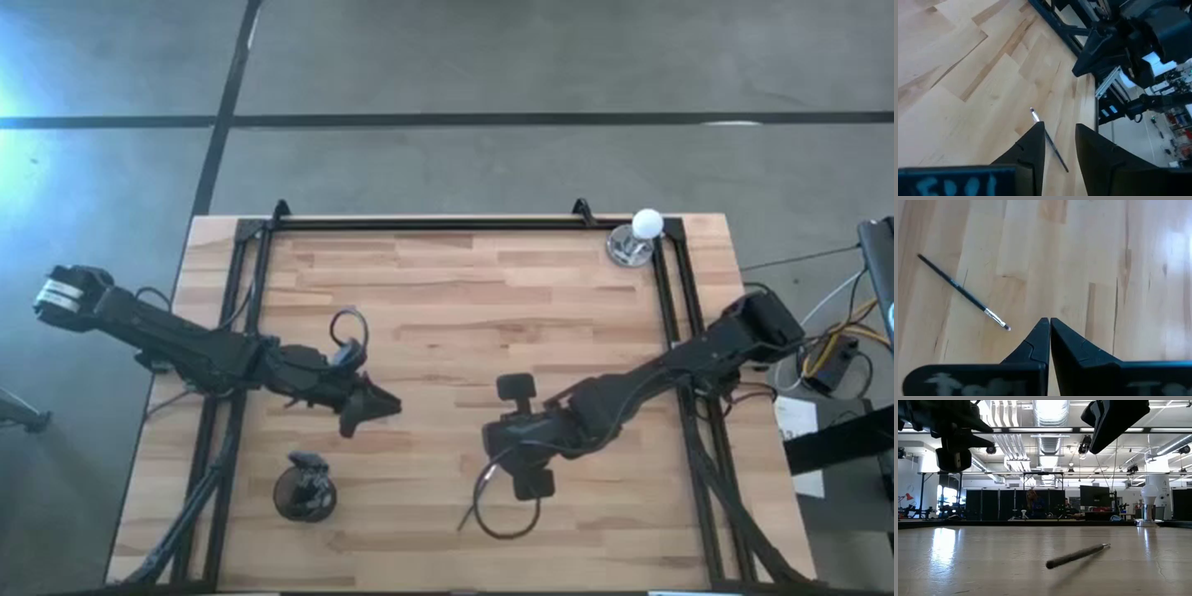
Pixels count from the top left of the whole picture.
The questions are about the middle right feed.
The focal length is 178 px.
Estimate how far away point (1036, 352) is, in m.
0.06
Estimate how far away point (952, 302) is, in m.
0.22
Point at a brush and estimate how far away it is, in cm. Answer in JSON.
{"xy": [960, 289], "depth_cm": 22.2}
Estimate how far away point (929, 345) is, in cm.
20.8
